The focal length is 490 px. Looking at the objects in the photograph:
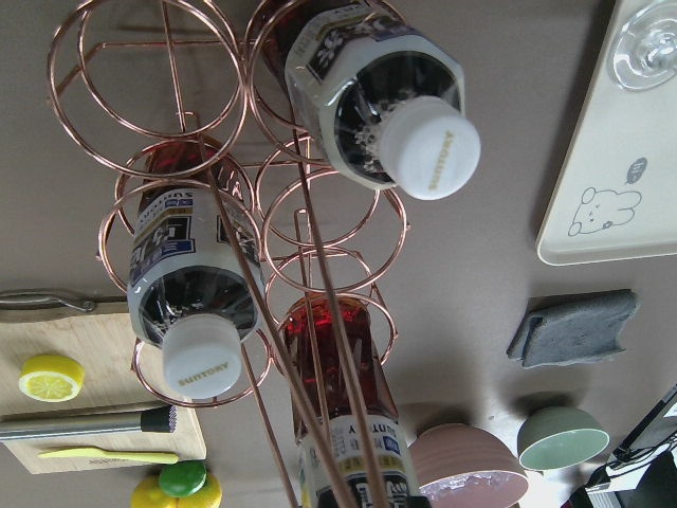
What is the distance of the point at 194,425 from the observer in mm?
641

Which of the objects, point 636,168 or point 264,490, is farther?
point 264,490

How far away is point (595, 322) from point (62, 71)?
1.916 feet

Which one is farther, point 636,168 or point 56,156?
point 636,168

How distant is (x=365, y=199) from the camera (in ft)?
1.414

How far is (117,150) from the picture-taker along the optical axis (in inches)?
14.63

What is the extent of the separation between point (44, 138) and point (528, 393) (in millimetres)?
665

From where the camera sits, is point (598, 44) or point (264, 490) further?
point (264, 490)

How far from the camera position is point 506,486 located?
755mm

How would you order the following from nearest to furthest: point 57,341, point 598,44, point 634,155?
point 598,44 → point 634,155 → point 57,341

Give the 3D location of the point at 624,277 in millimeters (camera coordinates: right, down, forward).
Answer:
(319, 23, 549)

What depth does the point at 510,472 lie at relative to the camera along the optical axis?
26.37 inches

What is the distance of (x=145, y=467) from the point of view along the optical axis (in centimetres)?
72.8

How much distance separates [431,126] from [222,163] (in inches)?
8.54

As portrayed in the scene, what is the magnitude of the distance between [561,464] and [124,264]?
0.720 meters

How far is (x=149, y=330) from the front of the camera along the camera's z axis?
9.37 inches

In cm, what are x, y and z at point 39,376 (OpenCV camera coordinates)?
(-30.3, 12.1, 49.7)

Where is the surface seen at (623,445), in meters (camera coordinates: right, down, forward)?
(0.516, 0.341, 0.888)

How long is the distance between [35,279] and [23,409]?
21.0cm

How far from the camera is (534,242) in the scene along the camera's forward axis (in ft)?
1.620

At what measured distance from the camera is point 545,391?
2.331 feet

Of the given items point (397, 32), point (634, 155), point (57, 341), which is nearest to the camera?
point (397, 32)

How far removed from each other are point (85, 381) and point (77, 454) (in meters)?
0.157
